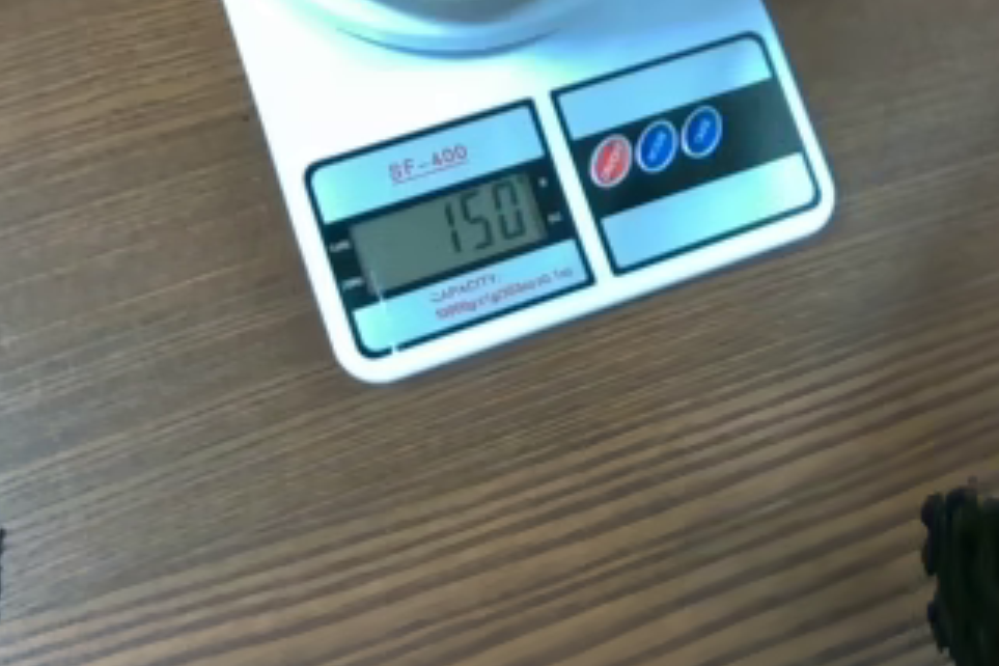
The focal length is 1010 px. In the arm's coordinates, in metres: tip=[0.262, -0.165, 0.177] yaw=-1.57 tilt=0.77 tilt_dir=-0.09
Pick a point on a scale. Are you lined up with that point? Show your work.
Scale: at (543, 150)
Where the gripper would land if it went straight down: (421, 520)
Error right in the image ≈ 0.031 m
Error up in the image ≈ 0.100 m
Image right, in the arm's axes = (cos(yaw), sin(yaw)) = (cos(-1.57), sin(-1.57)) = (0.001, -1.000)
Image up, in the arm's axes = (-sin(yaw), cos(yaw)) = (1.000, 0.001)
Move = error right · image right + error up · image up = 0.031 · (0.001, -1.000) + 0.100 · (1.000, 0.001) = (0.100, -0.031) m
Goal = tip + move = (0.262, -0.165) + (0.100, -0.031) = (0.362, -0.196) m
Length of the move = √(0.100² + (-0.031)²) = 0.105 m
Lined up (within 0.02 m)? 0.105 ≥ 0.02, so no
